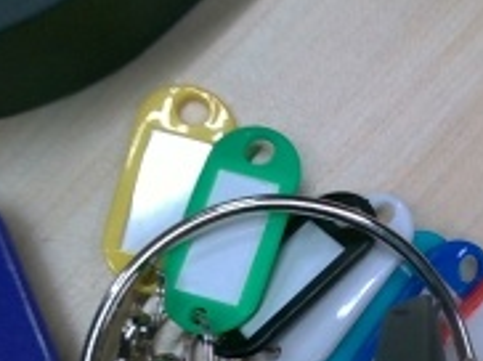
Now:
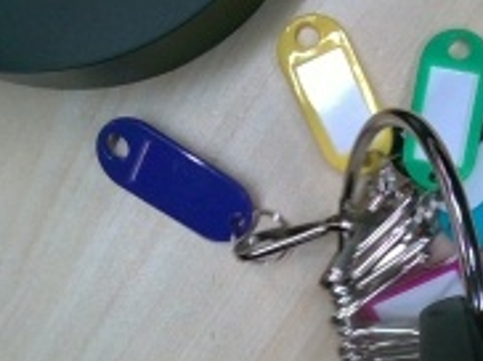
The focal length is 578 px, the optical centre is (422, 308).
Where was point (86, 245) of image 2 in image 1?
out of view
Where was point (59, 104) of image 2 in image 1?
out of view
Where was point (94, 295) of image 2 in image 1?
out of view
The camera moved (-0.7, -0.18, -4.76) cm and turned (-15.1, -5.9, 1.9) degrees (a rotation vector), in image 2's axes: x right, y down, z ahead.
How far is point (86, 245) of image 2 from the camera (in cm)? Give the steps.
Match in image 1: out of view, so can't triangulate
Estimated depth ≈ 17.2 cm
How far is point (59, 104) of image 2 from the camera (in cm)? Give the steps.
Match in image 1: out of view, so can't triangulate
Estimated depth ≈ 16.3 cm
